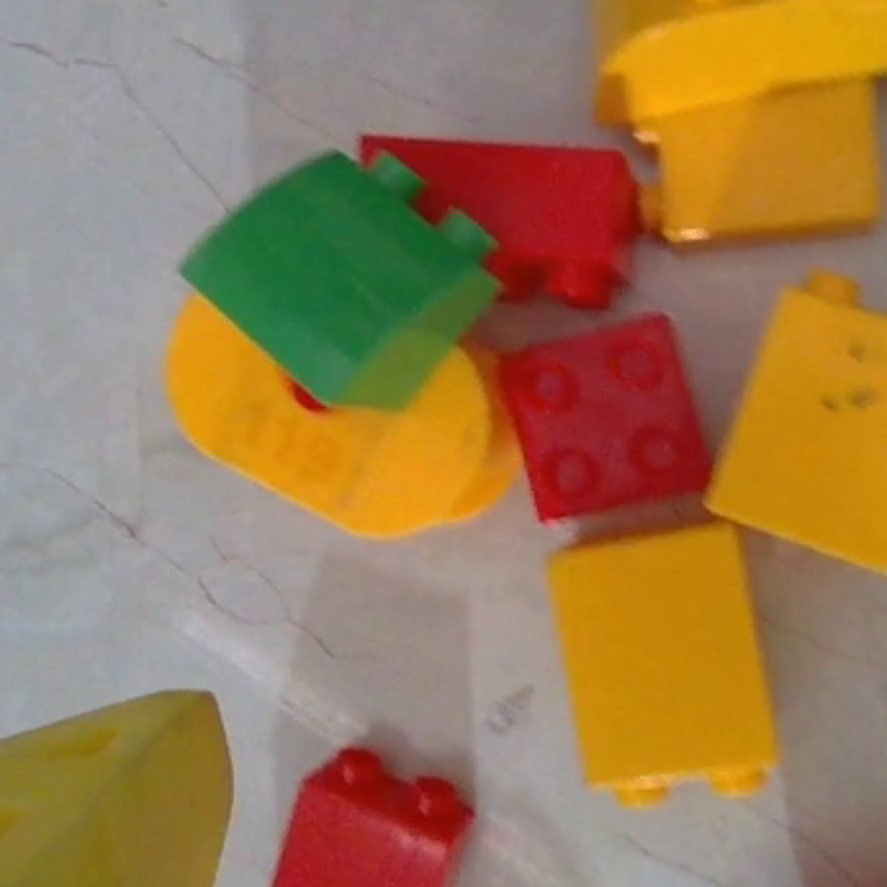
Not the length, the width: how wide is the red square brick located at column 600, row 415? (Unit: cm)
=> Around 3.1 centimetres, I'd say.
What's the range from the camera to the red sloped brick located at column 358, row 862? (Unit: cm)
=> 18.5 centimetres or so.
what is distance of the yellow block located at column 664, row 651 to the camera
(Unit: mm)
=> Somewhere near 162 millimetres.
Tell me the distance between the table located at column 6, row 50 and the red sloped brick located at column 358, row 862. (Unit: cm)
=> Around 19.3 centimetres.
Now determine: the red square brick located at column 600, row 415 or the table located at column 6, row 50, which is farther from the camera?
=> The table.
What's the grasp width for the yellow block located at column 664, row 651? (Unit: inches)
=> It's about 1.2 inches across.
